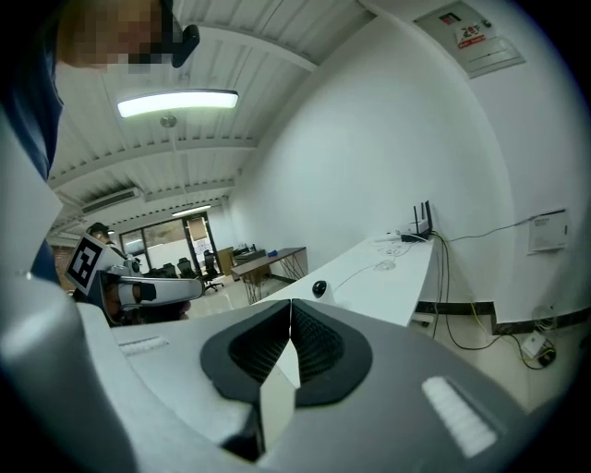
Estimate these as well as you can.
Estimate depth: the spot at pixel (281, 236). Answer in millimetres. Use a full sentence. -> Seen from the camera, the spot at pixel (281, 236) lies at a depth of 2364 mm.
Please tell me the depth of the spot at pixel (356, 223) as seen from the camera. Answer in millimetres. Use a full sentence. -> The distance from the camera to the spot at pixel (356, 223) is 1274 mm.
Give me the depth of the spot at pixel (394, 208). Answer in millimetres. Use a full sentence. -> Looking through the camera, the spot at pixel (394, 208) is about 963 mm away.
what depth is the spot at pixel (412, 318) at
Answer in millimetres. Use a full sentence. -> The depth of the spot at pixel (412, 318) is 263 mm.
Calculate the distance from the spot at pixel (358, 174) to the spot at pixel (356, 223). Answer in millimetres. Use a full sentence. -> The direct distance between the spot at pixel (358, 174) and the spot at pixel (356, 223) works out to 455 mm.
